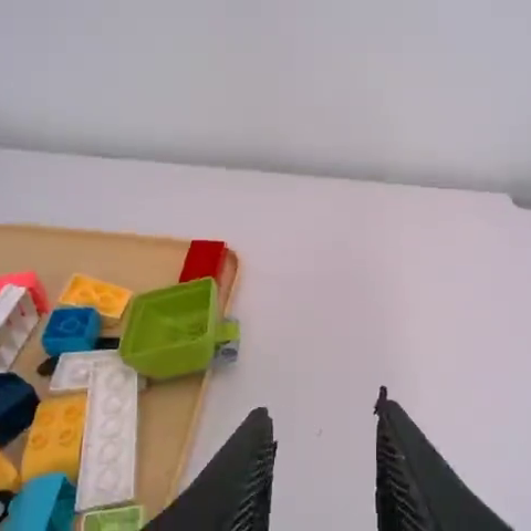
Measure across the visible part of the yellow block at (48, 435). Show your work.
Actual size ~ 3.4 cm
Endpoints: (28, 432), (81, 440)
Apparent size = sqrt((81 - 28)**2 + (440 - 432)**2) = 54 px
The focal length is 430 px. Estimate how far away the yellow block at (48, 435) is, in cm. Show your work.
Distance = focal length * actual size / apparent size = 430 * 3.4 / 54 = 27.1 cm
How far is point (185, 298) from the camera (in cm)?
33.1
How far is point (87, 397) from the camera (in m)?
0.29
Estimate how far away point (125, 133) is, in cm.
56.2
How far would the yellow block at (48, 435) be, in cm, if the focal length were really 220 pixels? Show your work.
Distance = focal length * actual size / apparent size = 220 * 3.4 / 54 = 13.9 cm
